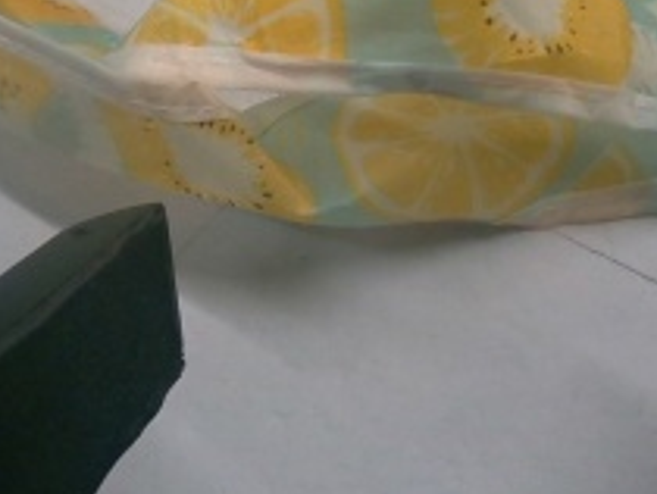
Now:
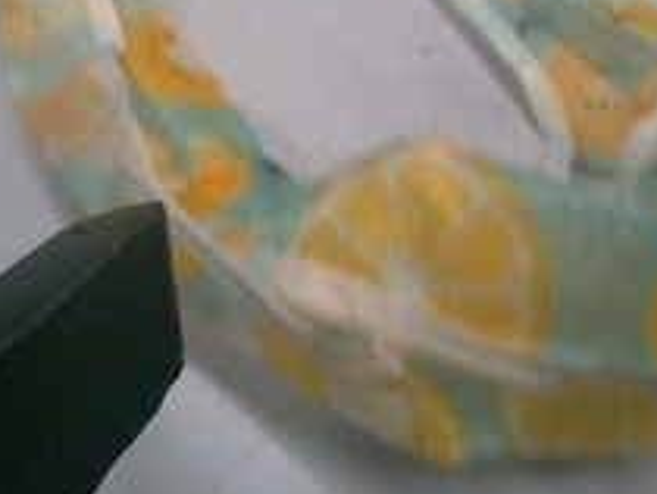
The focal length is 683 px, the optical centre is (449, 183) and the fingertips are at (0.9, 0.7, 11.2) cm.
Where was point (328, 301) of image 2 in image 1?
[160, 68]
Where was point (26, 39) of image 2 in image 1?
out of view
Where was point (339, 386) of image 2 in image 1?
[181, 145]
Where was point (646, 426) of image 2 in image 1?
[494, 180]
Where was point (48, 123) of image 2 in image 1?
out of view
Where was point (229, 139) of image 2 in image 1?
[101, 46]
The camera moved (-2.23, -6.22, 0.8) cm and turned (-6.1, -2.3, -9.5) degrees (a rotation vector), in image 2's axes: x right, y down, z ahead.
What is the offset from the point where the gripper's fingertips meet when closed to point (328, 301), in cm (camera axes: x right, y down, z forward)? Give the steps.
Same point in image 1: (160, 68)
Lens distortion: small
Corrected for the turn = (160, 68) rotated by (6.1, 2.3, 9.5) degrees = (213, -51)
Shift in y = -51 - 301 = -352 px
Pixels from centre = -51 - 183 = -234 px
Depth = (focal length · move down - pixels from centre · move ahead) / shift = (683 · (-6.22) - (-234) · 0.8) / (-352) = (-4248.26 - (-187.2)) / (-352) = -4061.06 / (-352) = 11.5 cm
Right of the camera = (x - centre x) · depth / focal length = (328 - 449) · 11.5 / 683 = -2.0 cm
Down from the camera = (y - centre y) · depth / focal length = (301 - 183) · 11.5 / 683 = 2.0 cm
Offset = (right, down, depth) - fingertips = (-2.0, 2.0, 11.5) - (0.9, 0.7, 11.2) = (-2.9, 1.3, 0.3) cm
Between the fingers? maybe
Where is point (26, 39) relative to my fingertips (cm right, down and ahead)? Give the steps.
Same point in image 1: out of view, so can't triangulate
Depth by eye ≈ 17.8 cm
Right of the camera = (x - centre x) · depth / focal length = (26 - 449) · 17.8 / 683 = -11.0 cm
Down from the camera = (y - centre y) · depth / focal length = (39 - 183) · 17.8 / 683 = -3.8 cm
Offset = (right, down, depth) - fingertips = (-11.0, -3.8, 17.8) - (0.9, 0.7, 11.2) = (-11.9, -4.5, 6.6) cm
Between the fingers? no
